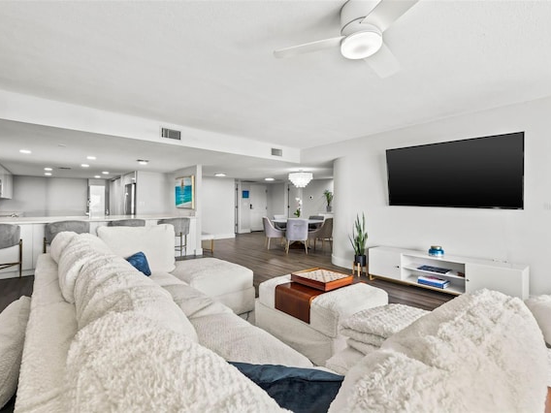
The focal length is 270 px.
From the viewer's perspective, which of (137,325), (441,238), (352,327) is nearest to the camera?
(137,325)

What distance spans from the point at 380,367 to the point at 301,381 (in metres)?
0.42

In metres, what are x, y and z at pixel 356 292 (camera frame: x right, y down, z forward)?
(0.62, 0.66, 2.13)

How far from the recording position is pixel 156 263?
288 cm

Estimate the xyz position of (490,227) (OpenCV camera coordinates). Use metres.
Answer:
(2.65, 0.26, 3.45)

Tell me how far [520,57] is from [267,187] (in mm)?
9382

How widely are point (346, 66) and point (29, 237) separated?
5.01 meters

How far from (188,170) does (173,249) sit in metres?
3.98

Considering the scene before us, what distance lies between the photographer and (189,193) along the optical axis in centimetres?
659

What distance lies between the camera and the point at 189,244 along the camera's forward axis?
6053mm

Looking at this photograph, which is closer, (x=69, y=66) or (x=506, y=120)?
(x=69, y=66)

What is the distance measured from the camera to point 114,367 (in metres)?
0.47

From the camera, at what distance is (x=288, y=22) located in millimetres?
1791

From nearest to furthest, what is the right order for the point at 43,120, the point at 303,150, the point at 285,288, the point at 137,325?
the point at 137,325 → the point at 285,288 → the point at 43,120 → the point at 303,150

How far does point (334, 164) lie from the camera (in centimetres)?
532

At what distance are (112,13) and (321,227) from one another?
576 centimetres

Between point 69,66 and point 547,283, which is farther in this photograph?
point 547,283

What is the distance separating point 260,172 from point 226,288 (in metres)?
5.11

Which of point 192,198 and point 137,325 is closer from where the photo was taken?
point 137,325

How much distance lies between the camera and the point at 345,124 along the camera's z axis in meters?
4.05

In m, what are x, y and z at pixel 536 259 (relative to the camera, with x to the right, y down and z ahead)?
(2.92, 0.59, 3.14)

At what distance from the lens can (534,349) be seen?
20.1 inches

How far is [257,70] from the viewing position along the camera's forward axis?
2.39 metres
